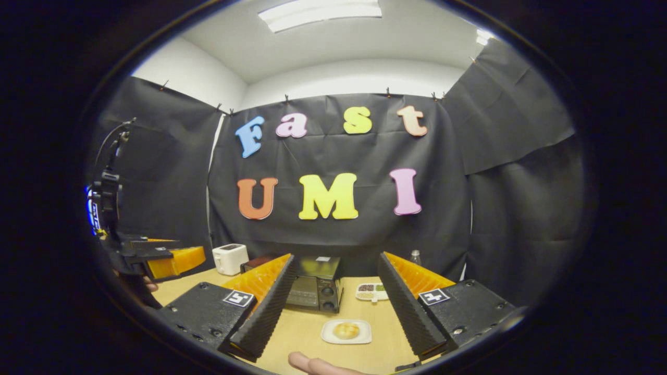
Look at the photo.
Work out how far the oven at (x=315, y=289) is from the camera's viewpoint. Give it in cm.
43.9 cm

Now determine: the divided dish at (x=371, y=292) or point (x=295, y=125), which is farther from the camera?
point (x=295, y=125)

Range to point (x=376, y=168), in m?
1.015 m

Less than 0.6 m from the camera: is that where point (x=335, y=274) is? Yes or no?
yes

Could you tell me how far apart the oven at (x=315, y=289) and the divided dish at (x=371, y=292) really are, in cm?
29.1 cm

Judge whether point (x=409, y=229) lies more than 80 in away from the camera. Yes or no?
no

